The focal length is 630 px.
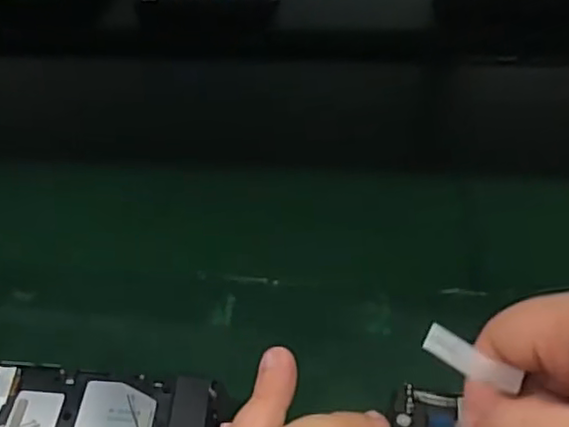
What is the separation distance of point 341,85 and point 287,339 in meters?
0.595

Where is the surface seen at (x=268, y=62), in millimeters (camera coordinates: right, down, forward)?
(-23, -211, 886)

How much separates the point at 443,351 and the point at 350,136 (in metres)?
0.714

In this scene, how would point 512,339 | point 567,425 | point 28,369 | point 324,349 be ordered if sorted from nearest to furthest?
point 567,425 < point 512,339 < point 28,369 < point 324,349

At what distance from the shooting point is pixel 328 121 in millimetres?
924

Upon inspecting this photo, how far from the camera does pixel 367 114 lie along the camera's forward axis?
0.923 meters

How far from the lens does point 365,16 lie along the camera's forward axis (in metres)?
0.881

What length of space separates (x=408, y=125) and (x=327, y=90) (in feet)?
0.427

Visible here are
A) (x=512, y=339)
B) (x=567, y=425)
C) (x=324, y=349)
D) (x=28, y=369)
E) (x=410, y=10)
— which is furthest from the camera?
(x=410, y=10)

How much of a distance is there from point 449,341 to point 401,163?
0.743 metres

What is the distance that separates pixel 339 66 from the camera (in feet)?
2.974

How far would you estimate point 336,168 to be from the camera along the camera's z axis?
93.7 cm

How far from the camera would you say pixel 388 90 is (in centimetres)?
91.2

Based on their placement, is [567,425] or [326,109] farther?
[326,109]

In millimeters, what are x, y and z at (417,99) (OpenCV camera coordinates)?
(185, -161, 916)

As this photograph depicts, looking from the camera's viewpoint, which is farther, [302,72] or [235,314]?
[302,72]

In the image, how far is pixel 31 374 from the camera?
33.9cm

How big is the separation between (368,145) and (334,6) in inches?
7.86

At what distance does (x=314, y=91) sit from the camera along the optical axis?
914mm

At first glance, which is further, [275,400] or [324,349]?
[324,349]

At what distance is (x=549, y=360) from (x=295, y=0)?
0.747m

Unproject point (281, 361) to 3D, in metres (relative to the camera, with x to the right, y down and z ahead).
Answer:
(-0.001, 0.054, 0.230)

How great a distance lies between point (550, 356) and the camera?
202 millimetres
